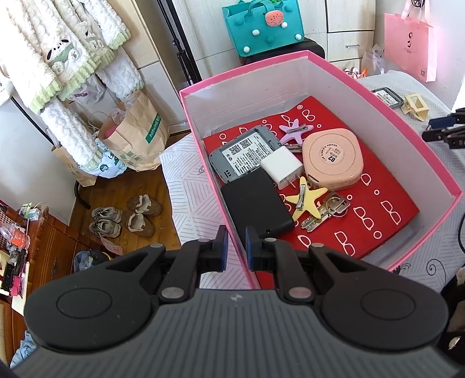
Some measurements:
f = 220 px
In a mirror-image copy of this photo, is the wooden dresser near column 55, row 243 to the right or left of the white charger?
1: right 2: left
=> 1
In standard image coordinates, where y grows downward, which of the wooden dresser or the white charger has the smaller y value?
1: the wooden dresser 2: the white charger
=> 2
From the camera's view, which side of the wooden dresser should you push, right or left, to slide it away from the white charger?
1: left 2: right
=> 2
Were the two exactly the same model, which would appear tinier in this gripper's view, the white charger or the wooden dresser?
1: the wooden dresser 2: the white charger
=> 1
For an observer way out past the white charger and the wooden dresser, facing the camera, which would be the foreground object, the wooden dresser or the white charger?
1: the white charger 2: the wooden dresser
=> 2
